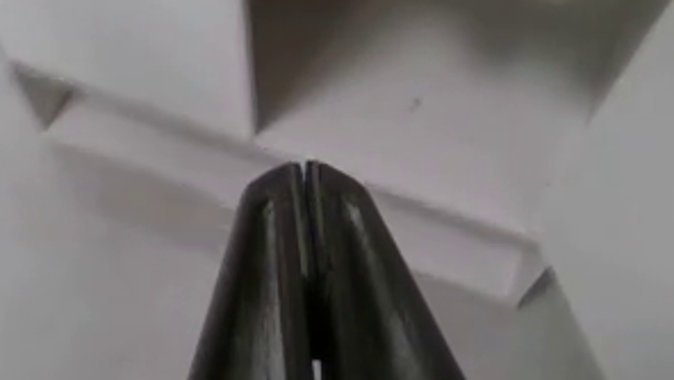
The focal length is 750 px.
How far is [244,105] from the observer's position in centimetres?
64.7

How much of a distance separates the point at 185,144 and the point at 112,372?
261mm

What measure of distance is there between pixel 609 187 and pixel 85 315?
538 mm

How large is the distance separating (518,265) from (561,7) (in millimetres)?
258

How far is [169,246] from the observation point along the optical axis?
0.82m

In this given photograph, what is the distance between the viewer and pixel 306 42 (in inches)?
29.31

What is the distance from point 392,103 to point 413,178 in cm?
8.0

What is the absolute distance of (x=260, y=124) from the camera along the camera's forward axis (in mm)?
702

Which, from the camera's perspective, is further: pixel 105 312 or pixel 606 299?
pixel 105 312

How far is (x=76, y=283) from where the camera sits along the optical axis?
0.80m

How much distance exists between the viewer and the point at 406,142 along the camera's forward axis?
706 millimetres

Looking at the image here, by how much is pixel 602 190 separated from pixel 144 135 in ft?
1.65

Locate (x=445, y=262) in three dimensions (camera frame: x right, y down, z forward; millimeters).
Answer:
(109, 76, 804)

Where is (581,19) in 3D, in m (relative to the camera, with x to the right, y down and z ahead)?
(0.233, -0.166, 0.770)

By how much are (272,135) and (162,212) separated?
0.676 ft

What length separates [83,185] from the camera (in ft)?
2.78

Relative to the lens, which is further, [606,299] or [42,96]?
[42,96]

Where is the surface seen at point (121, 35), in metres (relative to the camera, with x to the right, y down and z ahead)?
(-0.182, -0.130, 0.618)

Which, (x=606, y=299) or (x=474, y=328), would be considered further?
(x=474, y=328)

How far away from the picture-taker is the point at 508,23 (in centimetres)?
76.4

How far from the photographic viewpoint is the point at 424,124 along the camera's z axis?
2.343ft
